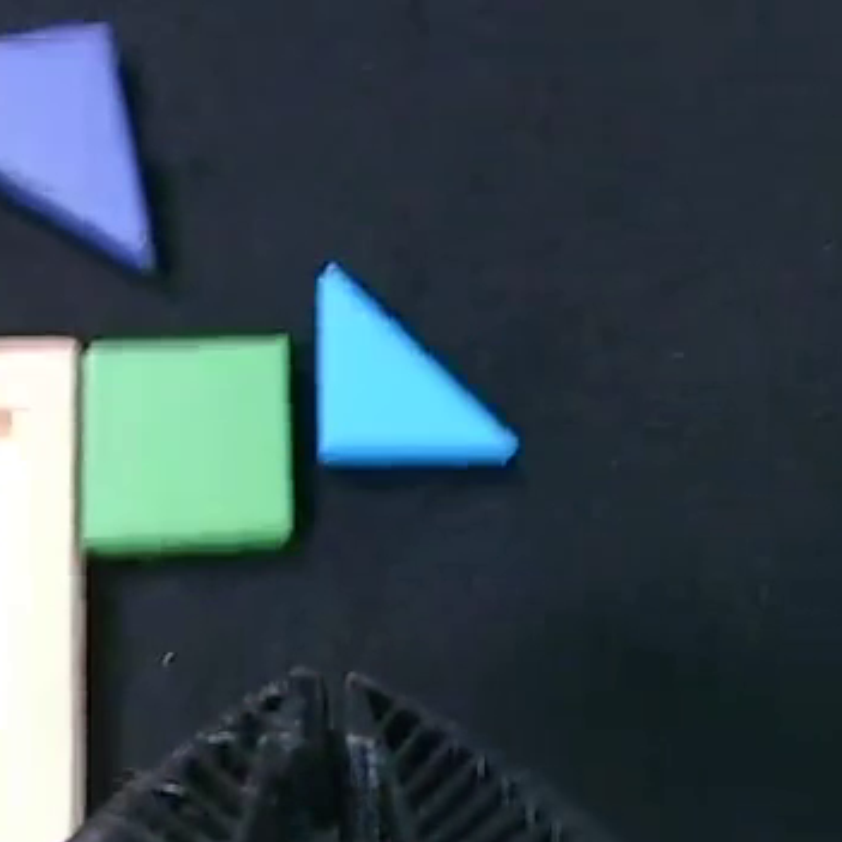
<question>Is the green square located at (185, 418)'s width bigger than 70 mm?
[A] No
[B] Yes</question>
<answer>A</answer>
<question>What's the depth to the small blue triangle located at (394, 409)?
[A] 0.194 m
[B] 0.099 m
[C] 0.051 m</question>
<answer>A</answer>
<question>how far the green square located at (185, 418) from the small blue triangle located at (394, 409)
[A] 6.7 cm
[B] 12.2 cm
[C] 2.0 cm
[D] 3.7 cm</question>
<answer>D</answer>
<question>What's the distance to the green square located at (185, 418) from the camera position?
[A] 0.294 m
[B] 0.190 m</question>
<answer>B</answer>
